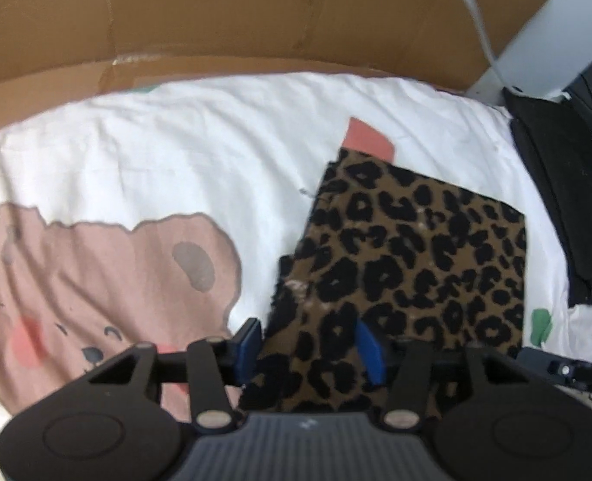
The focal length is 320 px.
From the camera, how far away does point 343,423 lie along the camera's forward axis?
0.195 ft

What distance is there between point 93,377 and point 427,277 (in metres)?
0.181

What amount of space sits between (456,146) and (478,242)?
0.373ft

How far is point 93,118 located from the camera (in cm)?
21.8

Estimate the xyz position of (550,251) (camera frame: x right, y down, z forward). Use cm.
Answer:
(26.6, 0.9, 25.7)

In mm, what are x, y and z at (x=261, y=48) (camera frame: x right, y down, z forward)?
(-38, -204, 295)

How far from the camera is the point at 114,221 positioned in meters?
0.194

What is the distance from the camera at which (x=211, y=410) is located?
0.203 ft

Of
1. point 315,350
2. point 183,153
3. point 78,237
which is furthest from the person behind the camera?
point 183,153

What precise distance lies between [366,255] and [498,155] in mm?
248

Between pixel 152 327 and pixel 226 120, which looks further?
pixel 226 120

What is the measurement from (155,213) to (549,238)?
368 mm

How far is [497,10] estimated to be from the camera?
8.38 inches

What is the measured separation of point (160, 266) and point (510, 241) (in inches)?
10.42

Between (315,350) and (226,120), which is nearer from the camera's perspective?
(315,350)

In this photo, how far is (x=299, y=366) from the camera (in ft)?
0.492

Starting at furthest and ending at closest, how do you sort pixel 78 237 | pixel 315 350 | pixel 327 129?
pixel 327 129 > pixel 78 237 > pixel 315 350

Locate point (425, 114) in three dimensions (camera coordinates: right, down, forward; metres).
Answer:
(0.127, -0.126, 0.281)

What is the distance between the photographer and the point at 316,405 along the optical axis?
14.4cm

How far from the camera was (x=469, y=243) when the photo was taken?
0.211 meters

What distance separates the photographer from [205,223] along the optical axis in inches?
8.21

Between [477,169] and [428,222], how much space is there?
12.7 cm

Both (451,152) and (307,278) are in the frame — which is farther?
(451,152)
